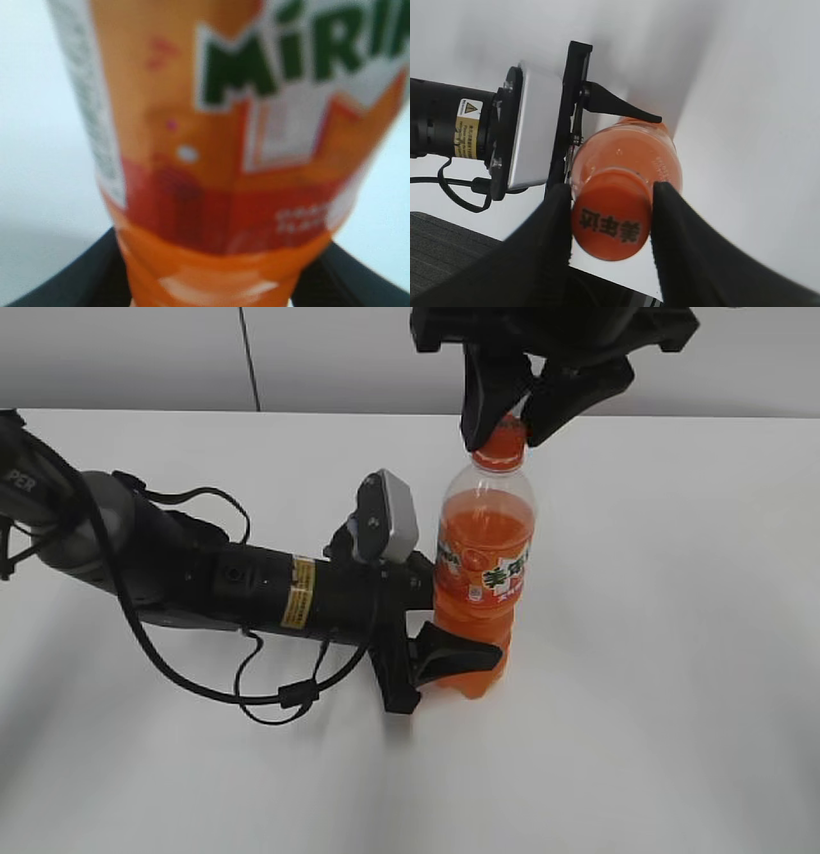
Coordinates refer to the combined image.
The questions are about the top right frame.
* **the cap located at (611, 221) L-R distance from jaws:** 1 millimetre left.
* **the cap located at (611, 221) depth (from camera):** 110 millimetres.
